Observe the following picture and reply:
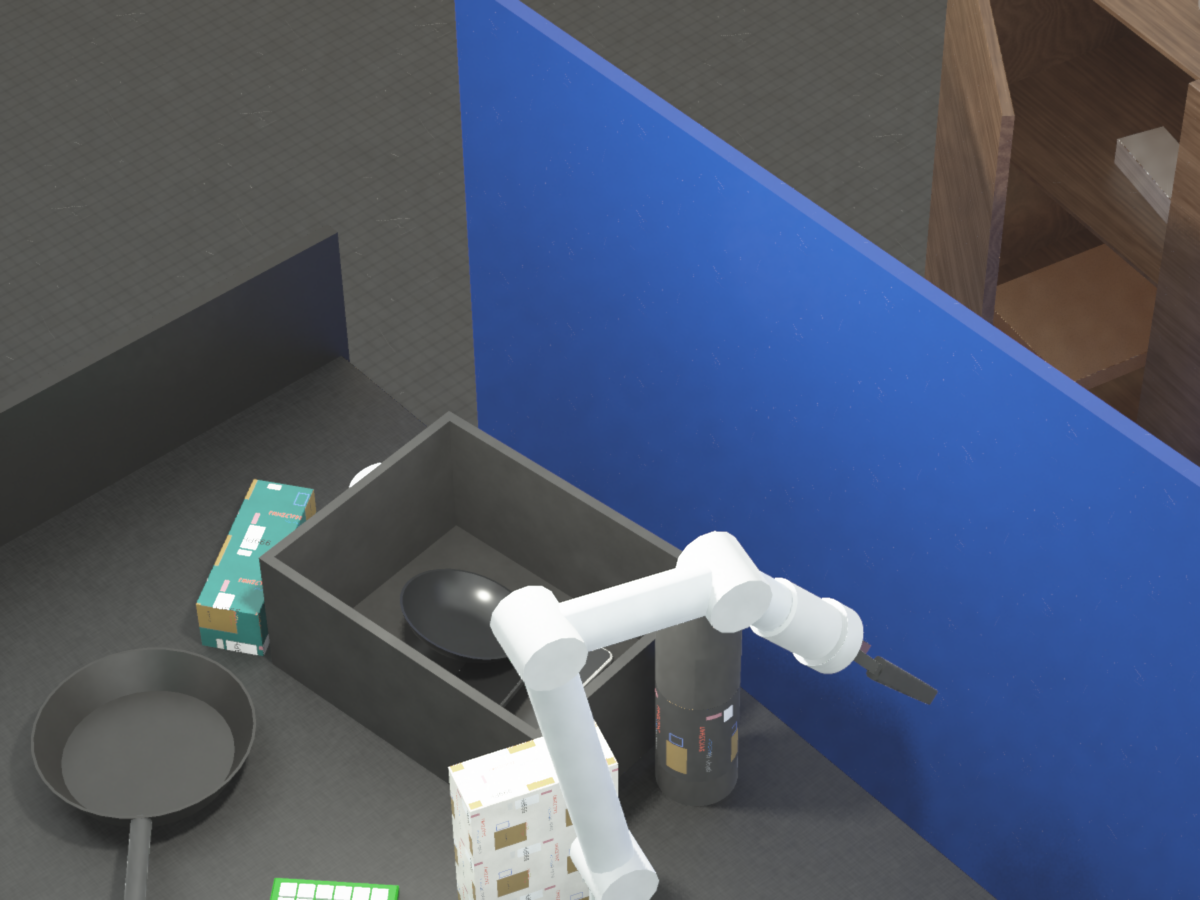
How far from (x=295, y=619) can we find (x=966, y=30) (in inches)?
41.08

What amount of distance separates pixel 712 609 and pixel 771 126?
2694mm

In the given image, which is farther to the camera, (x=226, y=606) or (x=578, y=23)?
(x=578, y=23)

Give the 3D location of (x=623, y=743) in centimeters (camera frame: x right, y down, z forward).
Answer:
(2.5, 31.1, 318.9)

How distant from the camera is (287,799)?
3202 millimetres

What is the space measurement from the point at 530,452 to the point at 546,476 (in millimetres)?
621

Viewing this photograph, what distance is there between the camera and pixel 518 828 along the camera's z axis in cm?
296.5

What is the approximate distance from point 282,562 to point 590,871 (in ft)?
1.83

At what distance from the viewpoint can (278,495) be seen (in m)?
3.44

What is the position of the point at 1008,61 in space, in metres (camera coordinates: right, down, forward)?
(0.513, -0.488, 3.776)

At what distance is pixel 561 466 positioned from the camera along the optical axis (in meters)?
3.88

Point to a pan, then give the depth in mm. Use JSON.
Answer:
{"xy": [143, 742], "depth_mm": 3256}

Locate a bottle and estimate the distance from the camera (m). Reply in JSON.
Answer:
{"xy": [697, 711], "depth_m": 3.083}

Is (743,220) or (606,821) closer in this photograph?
(606,821)

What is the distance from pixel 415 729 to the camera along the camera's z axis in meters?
3.20

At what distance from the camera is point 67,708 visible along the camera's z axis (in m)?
3.27

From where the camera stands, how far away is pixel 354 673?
126.80 inches

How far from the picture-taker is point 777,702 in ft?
12.23

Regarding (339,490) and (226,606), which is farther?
(339,490)
